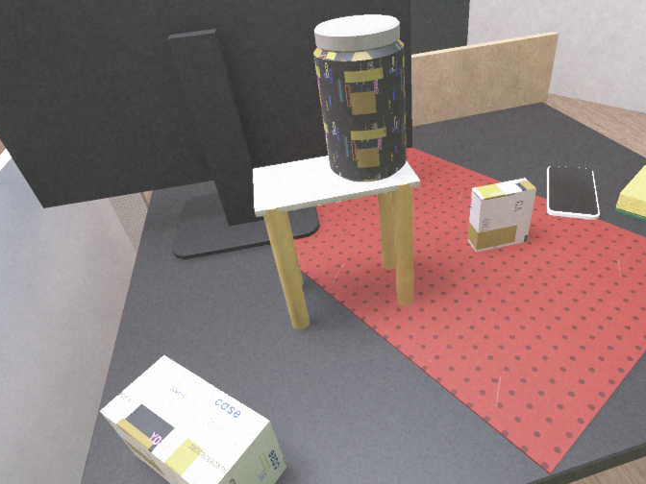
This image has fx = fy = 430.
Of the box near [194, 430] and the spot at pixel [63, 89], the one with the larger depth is the spot at pixel [63, 89].
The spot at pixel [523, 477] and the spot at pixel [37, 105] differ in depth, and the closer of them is the spot at pixel [523, 477].
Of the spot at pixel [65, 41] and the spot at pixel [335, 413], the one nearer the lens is the spot at pixel [335, 413].
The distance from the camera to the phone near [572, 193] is 0.635m.
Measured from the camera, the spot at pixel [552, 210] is 0.608m away.
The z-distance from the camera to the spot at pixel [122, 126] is 0.607m.
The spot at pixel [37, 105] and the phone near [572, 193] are 0.749m apart.
